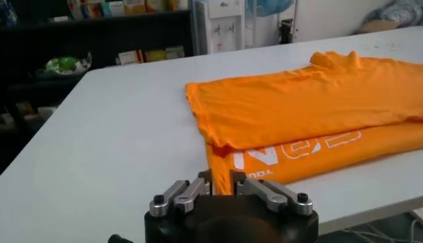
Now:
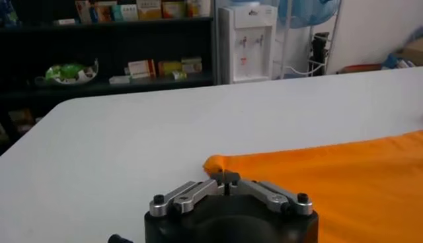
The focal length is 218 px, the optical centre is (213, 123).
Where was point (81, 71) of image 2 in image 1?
[78, 62]
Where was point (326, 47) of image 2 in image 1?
[290, 32]
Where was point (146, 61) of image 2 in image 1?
[134, 51]
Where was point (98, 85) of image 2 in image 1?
hidden
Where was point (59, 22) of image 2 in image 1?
[54, 19]
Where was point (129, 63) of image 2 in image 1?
[120, 54]
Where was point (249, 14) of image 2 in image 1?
[221, 5]
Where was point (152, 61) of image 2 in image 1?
[140, 50]
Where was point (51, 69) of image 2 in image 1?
[50, 61]
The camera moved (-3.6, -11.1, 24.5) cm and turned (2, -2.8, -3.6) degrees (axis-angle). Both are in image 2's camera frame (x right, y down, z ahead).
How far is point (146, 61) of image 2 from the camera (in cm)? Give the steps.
In image 1: (134, 51)
Lens distortion: small
Without the rotation = (134, 51) rotated by (-2, 2.8, 3.6) degrees = (151, 56)
Parallax in x = 151 - 146 = 5 px, too small to triangulate
Estimated depth ≈ 153.6 cm
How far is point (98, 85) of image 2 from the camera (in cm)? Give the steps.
In image 1: hidden, so can't triangulate
Estimated depth ≈ 144.4 cm
